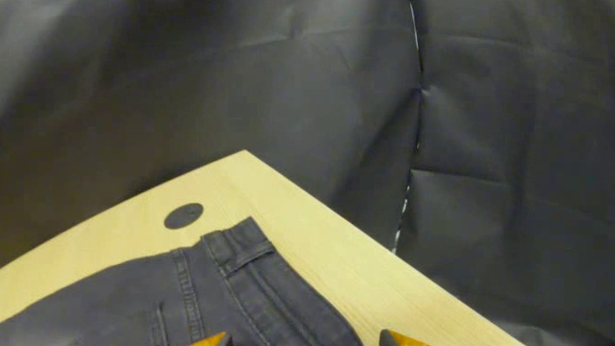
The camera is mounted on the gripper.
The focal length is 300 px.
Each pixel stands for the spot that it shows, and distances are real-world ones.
The direct distance between pixel x=284, y=77 and pixel x=173, y=101 works out to 8 inches.
The direct distance between pixel x=541, y=312 and pixel x=443, y=182 works out to 23 inches.
The direct distance between pixel x=115, y=125 and pixel x=531, y=148 works out to 30 inches.
